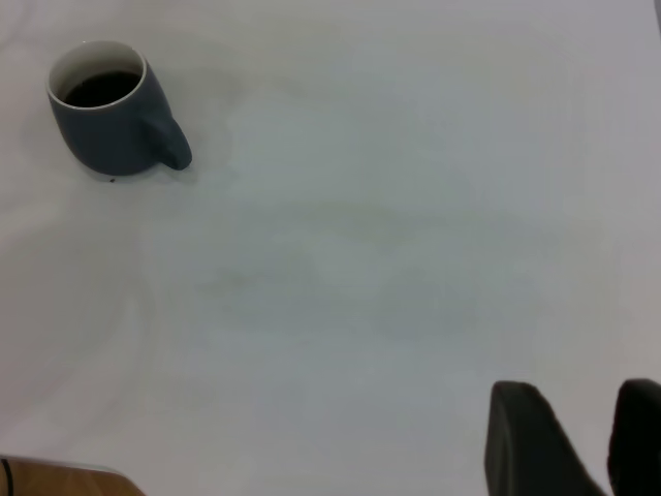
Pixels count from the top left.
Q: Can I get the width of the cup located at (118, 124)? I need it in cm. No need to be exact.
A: I'd estimate 9 cm.
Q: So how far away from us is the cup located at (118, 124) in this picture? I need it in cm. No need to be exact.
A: Roughly 53 cm from the viewpoint.
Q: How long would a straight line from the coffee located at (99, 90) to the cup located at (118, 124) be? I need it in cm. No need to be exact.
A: It's about 6 cm.
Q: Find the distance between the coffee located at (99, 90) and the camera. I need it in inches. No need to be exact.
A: 22 in, roughly.
